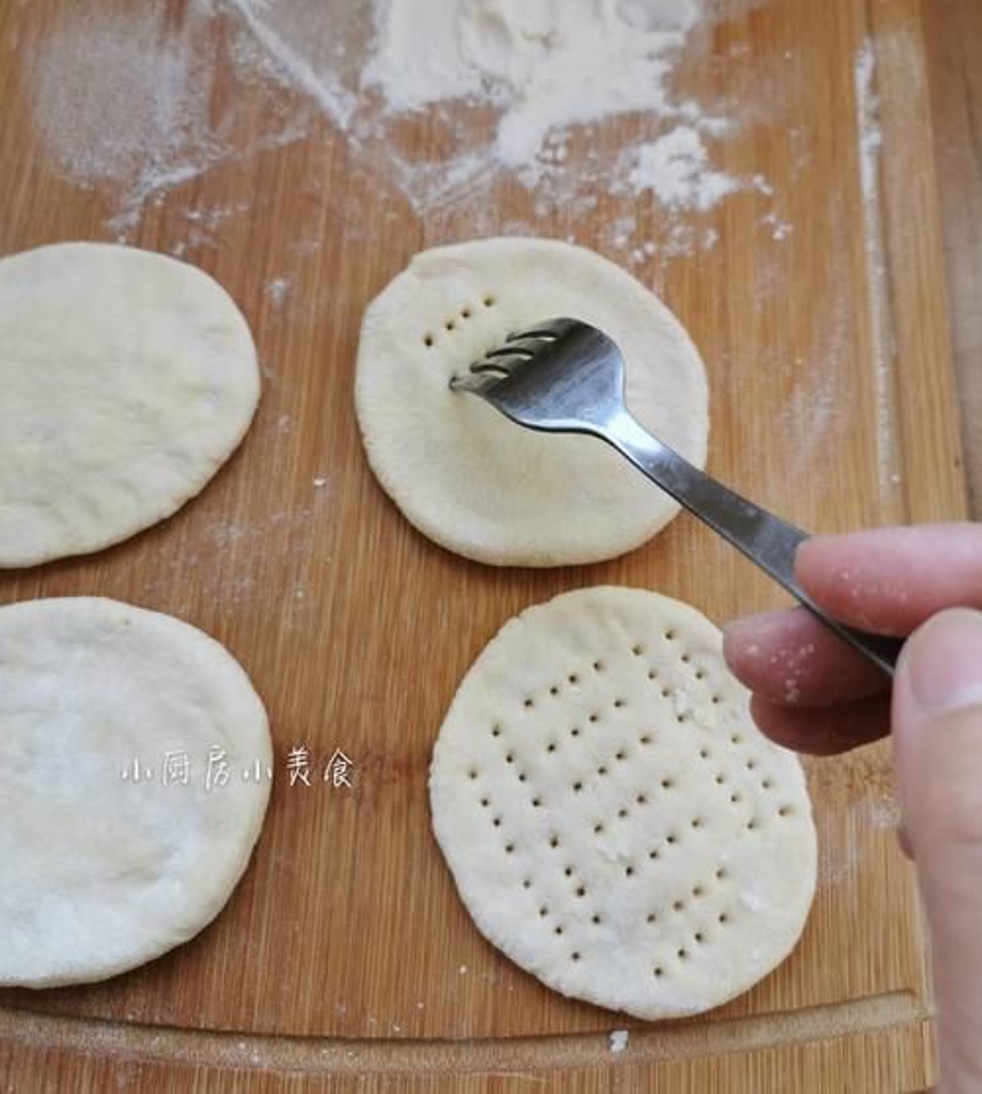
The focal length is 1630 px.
Say which is nearer to the lens: the fork tine at (545, 328) or the fork handle at (739, 525).
the fork handle
Compute the depth of the point at (442, 260) in camera coordinates. I need it in metres.
roughly 0.392 m
Estimate, in the real 3D scene, the distance from the metal fork at (596, 405) to the fork tine at (545, 328). I need it in metres.
roughly 0.023 m
From the perforated dough disc at (623, 808), how far is the fork handle at (739, 525)? I need it in metres.
roughly 0.075 m
Could you check if the perforated dough disc at (623, 808) is closer to the camera than 0.2 m?
no
